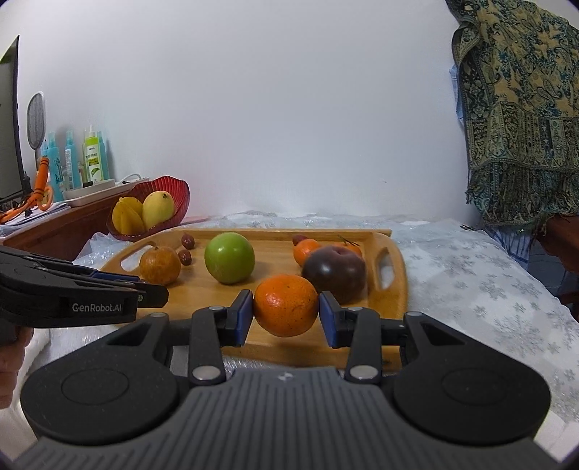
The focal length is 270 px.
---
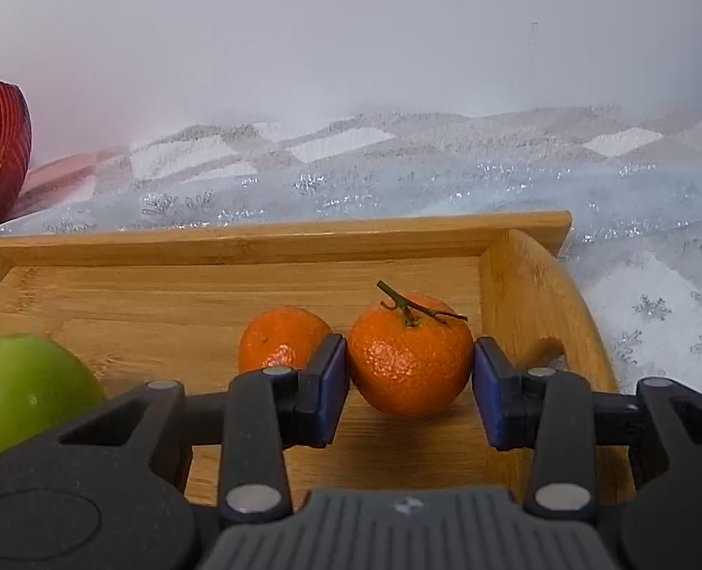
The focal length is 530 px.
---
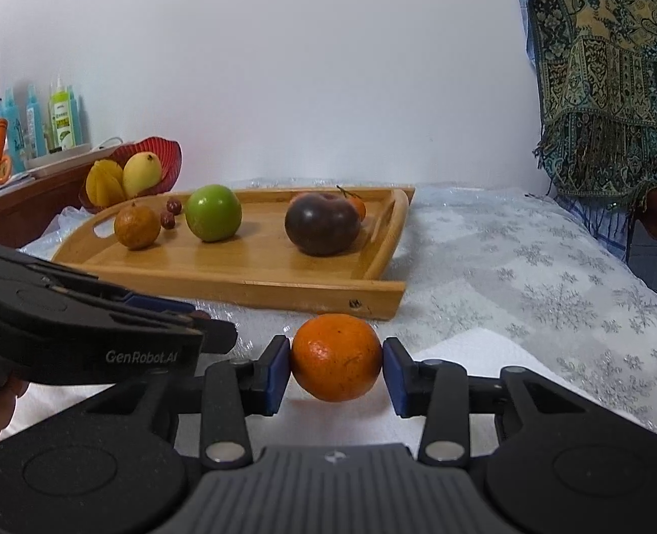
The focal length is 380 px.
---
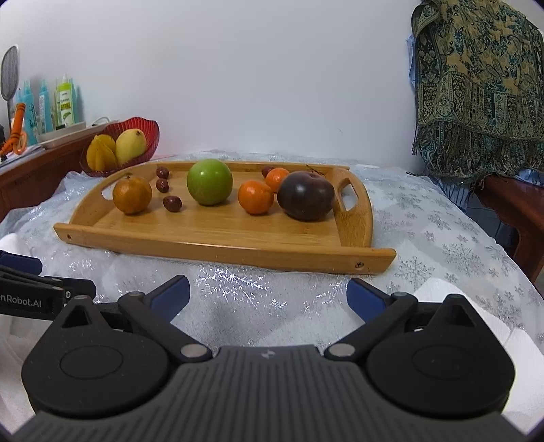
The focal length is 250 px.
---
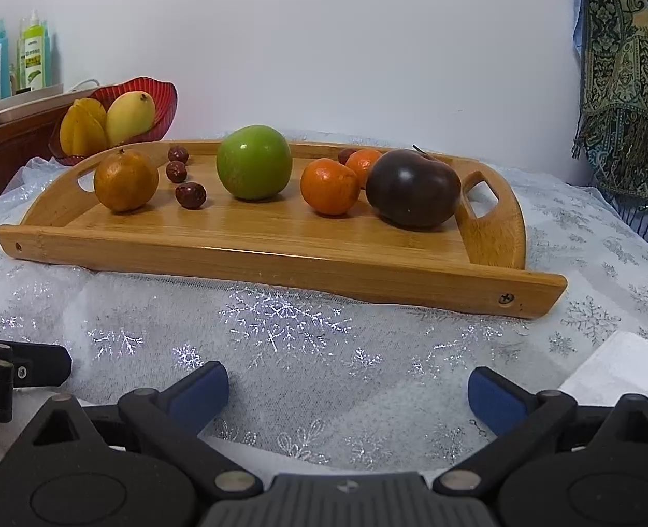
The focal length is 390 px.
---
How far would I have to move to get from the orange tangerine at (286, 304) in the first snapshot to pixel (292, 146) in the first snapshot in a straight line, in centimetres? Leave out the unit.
59.5
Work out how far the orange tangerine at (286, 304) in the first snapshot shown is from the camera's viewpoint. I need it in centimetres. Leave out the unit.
13.4
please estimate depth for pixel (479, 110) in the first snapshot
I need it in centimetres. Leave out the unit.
48.6
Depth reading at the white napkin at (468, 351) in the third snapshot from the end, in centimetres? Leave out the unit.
20.1
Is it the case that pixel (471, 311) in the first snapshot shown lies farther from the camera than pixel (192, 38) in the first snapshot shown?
nope
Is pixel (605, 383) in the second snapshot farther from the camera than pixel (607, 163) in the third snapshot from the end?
nope
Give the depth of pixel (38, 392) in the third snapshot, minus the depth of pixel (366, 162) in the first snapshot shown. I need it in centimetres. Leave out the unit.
-46.7
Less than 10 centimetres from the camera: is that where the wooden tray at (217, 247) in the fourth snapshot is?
nope
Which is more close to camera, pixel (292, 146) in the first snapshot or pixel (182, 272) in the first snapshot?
pixel (182, 272) in the first snapshot
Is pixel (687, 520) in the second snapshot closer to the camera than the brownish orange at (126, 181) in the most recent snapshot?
yep
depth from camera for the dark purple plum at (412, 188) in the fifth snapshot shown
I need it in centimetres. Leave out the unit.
23.5
